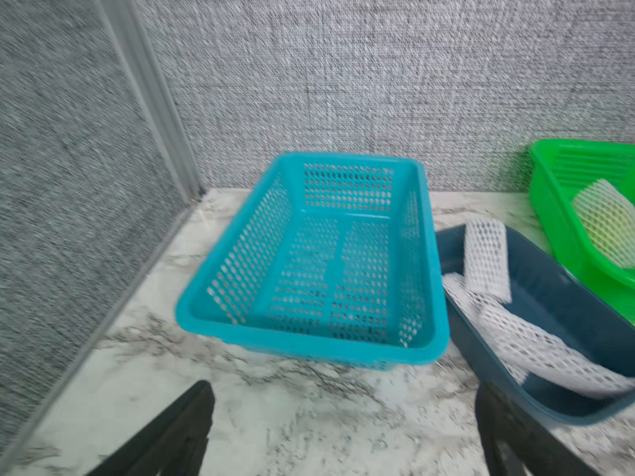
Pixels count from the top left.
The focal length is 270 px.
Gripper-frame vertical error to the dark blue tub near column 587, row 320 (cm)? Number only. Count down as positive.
12.3

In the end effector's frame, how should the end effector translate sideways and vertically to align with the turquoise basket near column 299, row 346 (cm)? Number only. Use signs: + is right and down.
-3.3, 8.8

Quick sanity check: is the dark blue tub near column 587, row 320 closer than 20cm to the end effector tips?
nope

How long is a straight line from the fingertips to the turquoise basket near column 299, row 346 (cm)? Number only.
13.9

